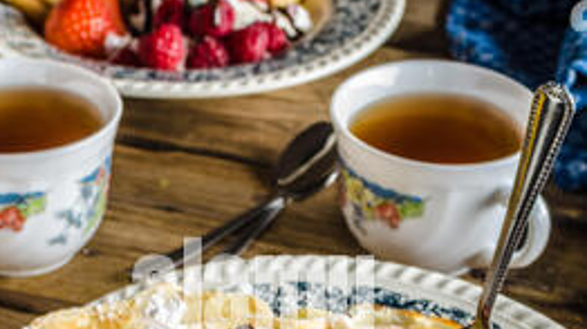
Could you estimate how far the floral teacup at (431, 191) is from the camera? (Unit: inches) Roughly is fine. Looks like 30 inches.
Distance of the white ceramic plate at (332, 5) from camera < 49 inches? Reply YES or NO. YES
Which lies at the greater depth: pixel (525, 25) or the silver spoon at (254, 222)? Pixel (525, 25) is further away.
Need to know if pixel (368, 168) is further from the camera than pixel (377, 14). Reply YES or NO. NO
Please report the distance between the lens and pixel (146, 153). (Unit: inches) Roughly is fine. Somewhere near 35 inches.
